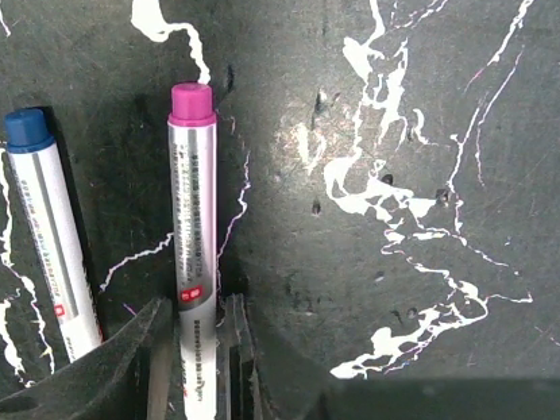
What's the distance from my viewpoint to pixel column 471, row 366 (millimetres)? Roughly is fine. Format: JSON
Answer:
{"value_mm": 171}
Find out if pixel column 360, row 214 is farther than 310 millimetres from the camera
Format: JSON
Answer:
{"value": false}
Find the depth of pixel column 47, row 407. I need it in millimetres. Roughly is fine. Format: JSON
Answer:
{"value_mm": 65}
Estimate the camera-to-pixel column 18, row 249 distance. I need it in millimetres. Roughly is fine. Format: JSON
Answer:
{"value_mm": 134}
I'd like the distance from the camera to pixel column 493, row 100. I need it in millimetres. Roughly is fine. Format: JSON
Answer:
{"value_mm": 133}
